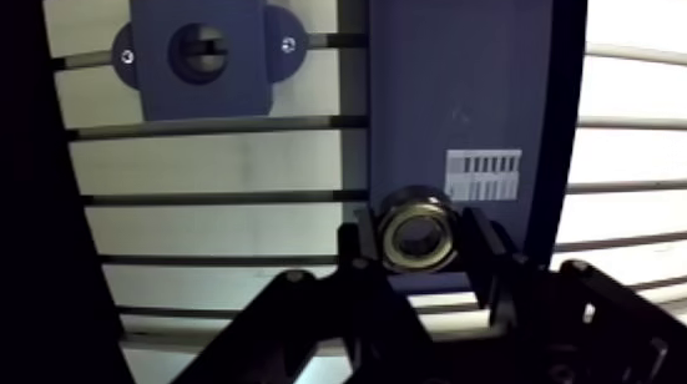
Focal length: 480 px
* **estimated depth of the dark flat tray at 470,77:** 10.7 inches
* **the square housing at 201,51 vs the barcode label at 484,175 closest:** the square housing
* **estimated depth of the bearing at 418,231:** 7.2 inches
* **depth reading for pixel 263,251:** 12.9 inches
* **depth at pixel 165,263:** 13.2 inches
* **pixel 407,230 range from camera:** 7.1 inches
